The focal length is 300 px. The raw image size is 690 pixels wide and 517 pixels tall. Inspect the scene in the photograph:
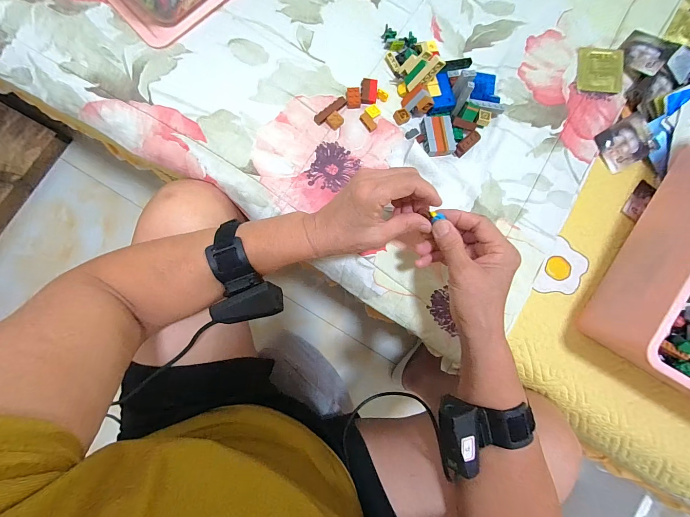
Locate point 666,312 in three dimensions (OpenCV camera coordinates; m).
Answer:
(0.316, 0.053, 0.293)

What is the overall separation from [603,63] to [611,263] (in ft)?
0.92

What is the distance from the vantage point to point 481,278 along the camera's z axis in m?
0.28

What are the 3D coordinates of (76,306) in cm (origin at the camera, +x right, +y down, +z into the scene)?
(-21.4, 3.9, 23.8)

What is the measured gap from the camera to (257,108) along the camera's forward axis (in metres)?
0.38

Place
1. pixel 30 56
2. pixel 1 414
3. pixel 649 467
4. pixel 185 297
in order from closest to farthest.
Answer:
pixel 1 414 < pixel 185 297 < pixel 30 56 < pixel 649 467

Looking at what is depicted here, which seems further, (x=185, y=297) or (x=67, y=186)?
(x=67, y=186)

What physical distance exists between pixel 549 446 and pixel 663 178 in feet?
1.24

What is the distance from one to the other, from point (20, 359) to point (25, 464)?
2.72 inches

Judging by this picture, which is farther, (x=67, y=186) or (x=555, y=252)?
(x=67, y=186)

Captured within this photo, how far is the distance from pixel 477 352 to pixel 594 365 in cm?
23.2

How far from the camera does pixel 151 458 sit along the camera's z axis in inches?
7.88

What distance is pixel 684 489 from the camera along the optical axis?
1.358ft

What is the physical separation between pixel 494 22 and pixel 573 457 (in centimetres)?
56.8

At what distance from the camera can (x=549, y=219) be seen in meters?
0.39

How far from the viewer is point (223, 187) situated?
377 mm

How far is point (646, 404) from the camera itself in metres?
0.39

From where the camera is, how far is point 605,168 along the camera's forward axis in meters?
0.41

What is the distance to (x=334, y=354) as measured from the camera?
32.15 inches

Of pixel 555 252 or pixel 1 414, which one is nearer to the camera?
pixel 1 414

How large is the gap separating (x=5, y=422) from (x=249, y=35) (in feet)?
1.46

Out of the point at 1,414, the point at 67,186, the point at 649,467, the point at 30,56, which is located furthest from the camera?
the point at 67,186

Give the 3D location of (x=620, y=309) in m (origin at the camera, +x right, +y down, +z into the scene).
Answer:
(0.319, 0.059, 0.344)
